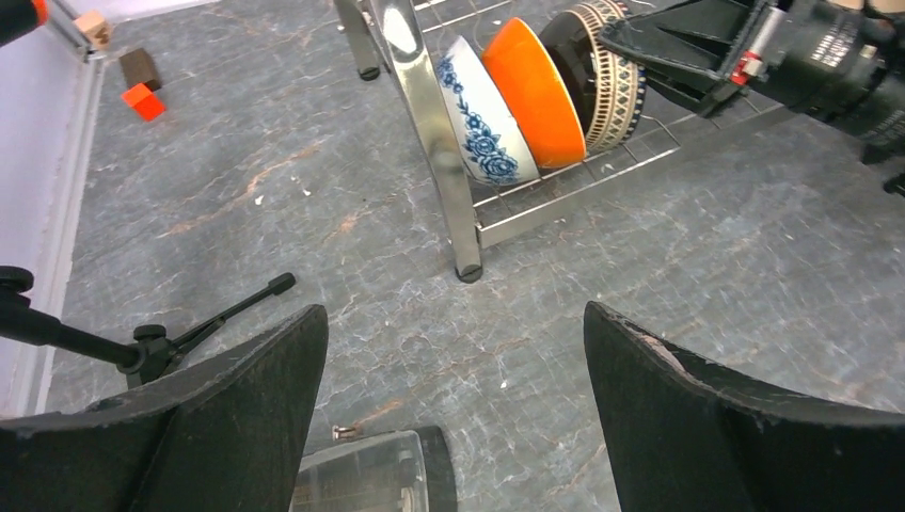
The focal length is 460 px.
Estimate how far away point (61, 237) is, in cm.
44.7
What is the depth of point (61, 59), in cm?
56.7
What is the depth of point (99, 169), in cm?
47.8
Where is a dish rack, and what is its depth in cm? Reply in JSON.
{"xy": [491, 213], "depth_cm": 41.3}
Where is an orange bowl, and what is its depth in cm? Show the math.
Pixel: (517, 61)
Endpoints: (501, 30), (572, 163)
Span in the image = √((572 − 501)² + (163 − 30)²) = 151 px
Real span ≈ 10.4 cm
Distance = focal length × real span / span in the image = 460 × 10.4 / 151 = 31.7 cm
